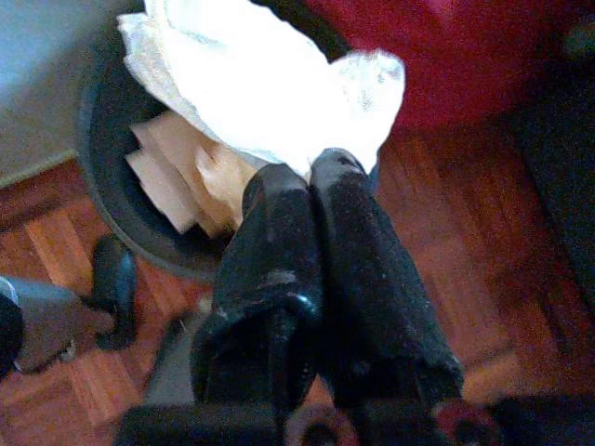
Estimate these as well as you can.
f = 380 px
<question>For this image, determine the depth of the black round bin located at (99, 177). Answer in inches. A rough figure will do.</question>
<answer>approx. 14 inches</answer>
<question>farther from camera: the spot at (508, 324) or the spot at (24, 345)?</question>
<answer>the spot at (508, 324)</answer>
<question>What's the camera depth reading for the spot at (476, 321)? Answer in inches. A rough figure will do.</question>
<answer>approx. 26 inches</answer>
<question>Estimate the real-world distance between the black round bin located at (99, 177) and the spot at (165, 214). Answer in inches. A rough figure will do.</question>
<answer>approx. 3 inches</answer>
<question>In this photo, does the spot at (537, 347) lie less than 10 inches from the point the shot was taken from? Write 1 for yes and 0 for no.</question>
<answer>0</answer>
